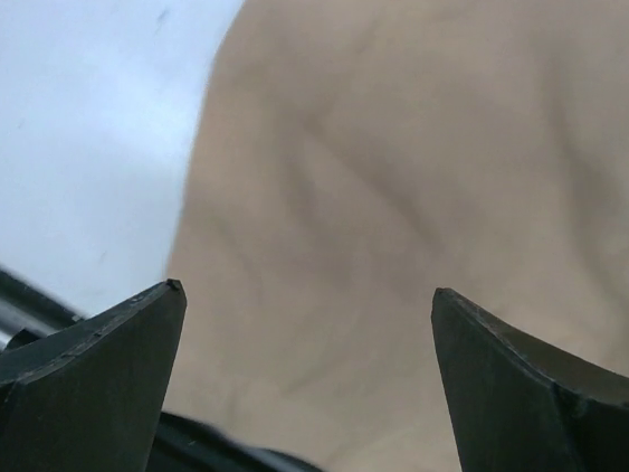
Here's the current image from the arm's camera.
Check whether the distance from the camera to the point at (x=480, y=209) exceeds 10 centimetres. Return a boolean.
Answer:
True
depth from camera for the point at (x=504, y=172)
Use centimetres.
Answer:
About 21.1 centimetres.
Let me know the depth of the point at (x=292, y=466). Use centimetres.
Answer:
About 27.5 centimetres.
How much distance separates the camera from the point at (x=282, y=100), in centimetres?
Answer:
About 20.6 centimetres.
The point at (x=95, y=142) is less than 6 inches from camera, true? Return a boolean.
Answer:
False
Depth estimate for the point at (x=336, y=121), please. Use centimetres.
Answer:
About 20.8 centimetres.
